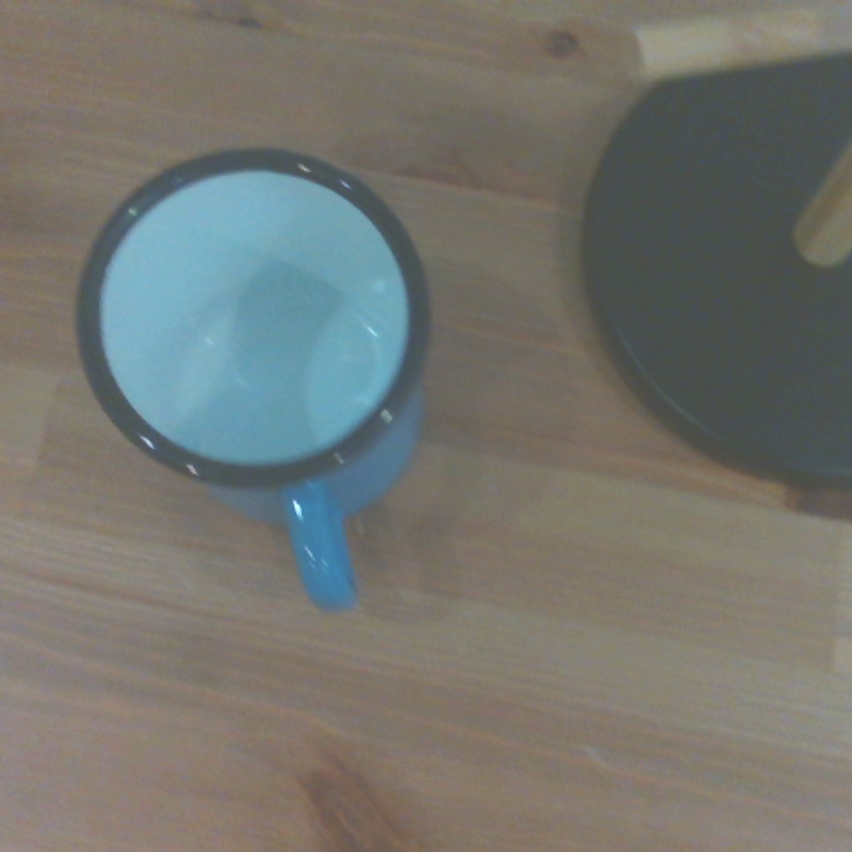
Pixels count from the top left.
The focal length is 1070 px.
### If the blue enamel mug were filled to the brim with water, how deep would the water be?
7 centimetres.

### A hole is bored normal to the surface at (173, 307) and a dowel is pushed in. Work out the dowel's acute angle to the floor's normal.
86 deg.

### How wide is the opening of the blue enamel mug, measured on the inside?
8 centimetres.

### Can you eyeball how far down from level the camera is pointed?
75 deg.

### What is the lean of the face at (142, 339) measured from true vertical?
5 deg.

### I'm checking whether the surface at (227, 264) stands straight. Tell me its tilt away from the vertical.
7 deg.

